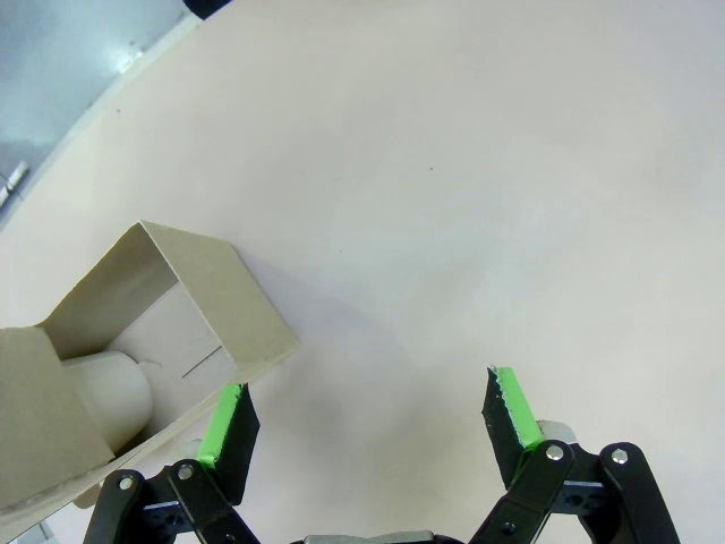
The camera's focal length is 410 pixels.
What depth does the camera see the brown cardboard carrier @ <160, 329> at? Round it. Somewhere near 26cm.
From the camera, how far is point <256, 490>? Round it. About 25cm from the camera.
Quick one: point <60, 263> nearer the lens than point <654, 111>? No.
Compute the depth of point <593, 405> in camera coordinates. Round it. The depth is 22cm.
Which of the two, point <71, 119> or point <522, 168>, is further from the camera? I'd go with point <71, 119>.
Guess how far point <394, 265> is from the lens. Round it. 24cm, roughly.
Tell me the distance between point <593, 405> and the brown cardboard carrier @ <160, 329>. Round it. Around 29cm.
